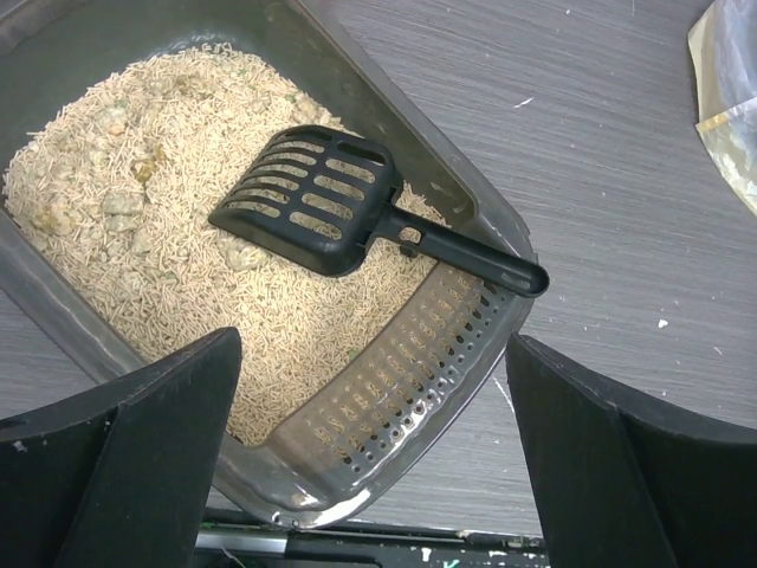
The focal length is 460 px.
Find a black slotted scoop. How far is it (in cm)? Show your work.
Pixel: (314, 201)
Opposite edges: (252, 164), (537, 295)
Span in the image = √((537 - 252)² + (295 - 164)²) = 314 px
Real span ≈ 21.2 cm
Depth = focal length × real span / span in the image = 460 × 21.2 / 314 = 31.1 cm
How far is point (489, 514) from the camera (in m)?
0.356
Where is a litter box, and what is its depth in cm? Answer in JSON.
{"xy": [361, 432], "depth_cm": 27.0}
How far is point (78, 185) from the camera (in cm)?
31.6
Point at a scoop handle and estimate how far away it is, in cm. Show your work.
Pixel: (440, 243)
Opposite edges: (381, 220), (546, 287)
Span in the image = √((546 - 381)² + (287 - 220)²) = 178 px
Real span ≈ 11.3 cm
Depth = focal length × real span / span in the image = 460 × 11.3 / 178 = 29.2 cm
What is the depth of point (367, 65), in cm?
31.6
